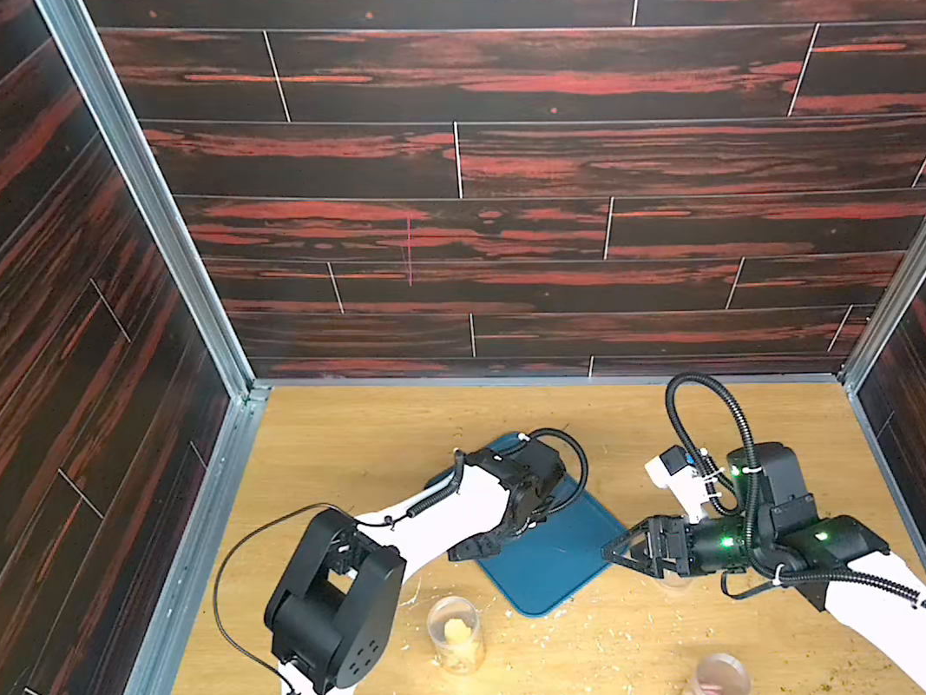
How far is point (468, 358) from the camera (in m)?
1.210
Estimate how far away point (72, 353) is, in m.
0.791
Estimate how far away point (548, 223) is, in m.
0.985
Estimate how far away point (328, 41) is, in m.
0.788
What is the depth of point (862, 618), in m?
0.535
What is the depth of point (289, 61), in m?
0.810
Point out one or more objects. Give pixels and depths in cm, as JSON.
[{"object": "clear jar with yellow cookies", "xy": [455, 625], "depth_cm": 86.4}]
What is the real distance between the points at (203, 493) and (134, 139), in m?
0.563
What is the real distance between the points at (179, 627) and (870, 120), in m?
1.214
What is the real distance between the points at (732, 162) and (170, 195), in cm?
83.3
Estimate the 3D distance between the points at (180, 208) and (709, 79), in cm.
78.8
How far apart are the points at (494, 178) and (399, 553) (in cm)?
62.1
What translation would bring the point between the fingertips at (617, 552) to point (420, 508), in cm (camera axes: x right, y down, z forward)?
-21.2, -7.1, -17.4
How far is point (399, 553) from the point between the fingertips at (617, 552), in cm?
32.2
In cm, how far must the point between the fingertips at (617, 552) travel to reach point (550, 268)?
50.2
